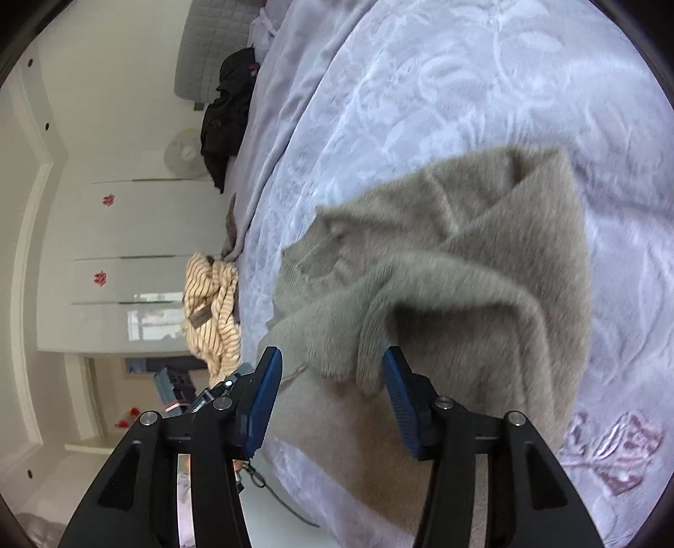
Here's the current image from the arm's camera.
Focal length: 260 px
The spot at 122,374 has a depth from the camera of 104 in.
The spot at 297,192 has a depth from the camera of 12 in.
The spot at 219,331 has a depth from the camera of 31 in.
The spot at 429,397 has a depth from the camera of 3 in.
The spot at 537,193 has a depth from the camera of 3 in.
